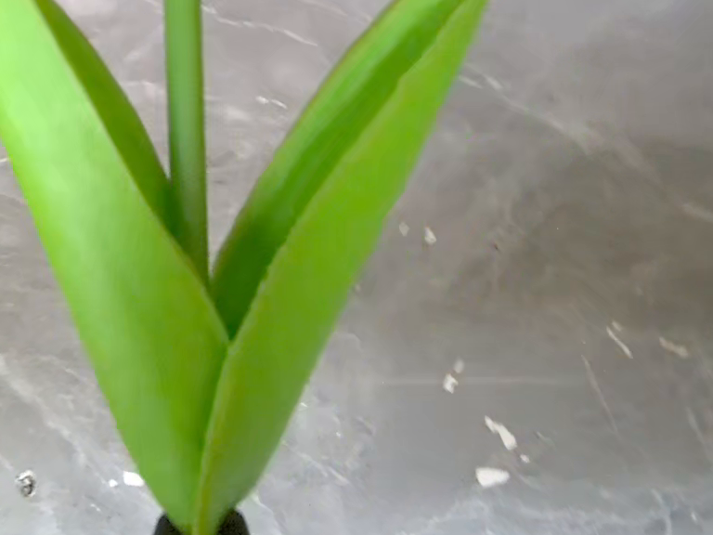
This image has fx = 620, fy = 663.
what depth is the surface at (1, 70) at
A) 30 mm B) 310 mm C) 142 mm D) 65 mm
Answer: D
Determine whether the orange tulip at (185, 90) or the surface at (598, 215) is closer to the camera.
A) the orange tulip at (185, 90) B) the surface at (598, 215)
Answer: A
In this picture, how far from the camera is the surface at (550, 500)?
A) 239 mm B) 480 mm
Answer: A
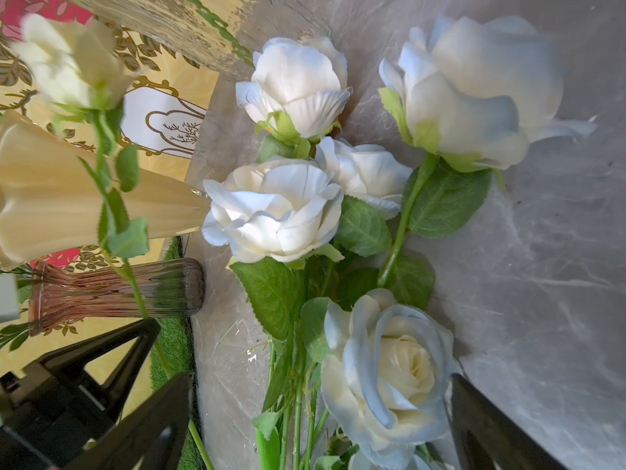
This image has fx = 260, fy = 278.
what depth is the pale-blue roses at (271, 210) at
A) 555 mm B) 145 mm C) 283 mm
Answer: B
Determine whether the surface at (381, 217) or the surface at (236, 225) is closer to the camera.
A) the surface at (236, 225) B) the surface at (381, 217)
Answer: A
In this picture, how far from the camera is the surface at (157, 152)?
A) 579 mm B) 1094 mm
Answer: A
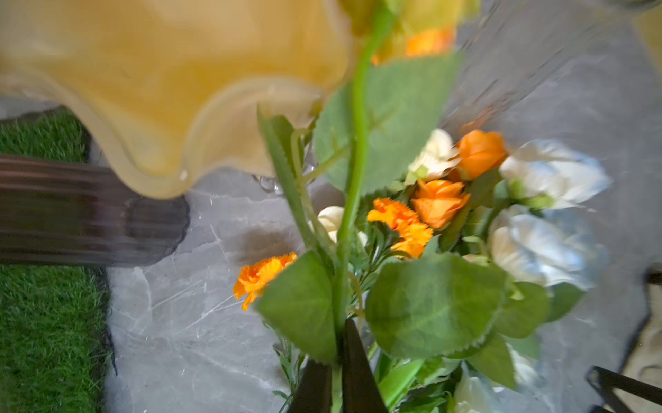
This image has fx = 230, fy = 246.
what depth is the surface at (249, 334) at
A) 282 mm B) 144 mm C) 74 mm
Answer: A
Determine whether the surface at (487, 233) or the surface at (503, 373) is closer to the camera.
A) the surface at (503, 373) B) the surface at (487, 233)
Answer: A
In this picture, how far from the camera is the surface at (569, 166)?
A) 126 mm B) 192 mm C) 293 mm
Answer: B
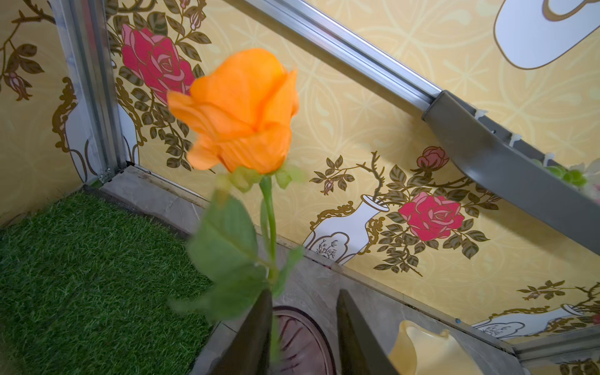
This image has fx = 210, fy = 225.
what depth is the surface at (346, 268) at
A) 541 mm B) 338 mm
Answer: A
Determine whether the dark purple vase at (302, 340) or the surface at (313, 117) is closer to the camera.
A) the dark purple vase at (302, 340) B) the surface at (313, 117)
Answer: A
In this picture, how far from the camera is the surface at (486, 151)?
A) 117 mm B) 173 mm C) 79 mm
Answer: B
